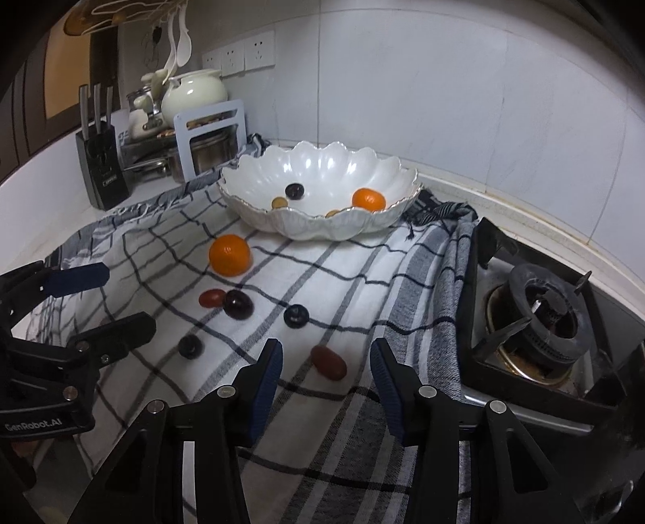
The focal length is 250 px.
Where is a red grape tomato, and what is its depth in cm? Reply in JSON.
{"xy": [329, 362], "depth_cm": 17.4}
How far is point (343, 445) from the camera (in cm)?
12.6
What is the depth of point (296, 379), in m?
0.174
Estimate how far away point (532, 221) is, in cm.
31.5
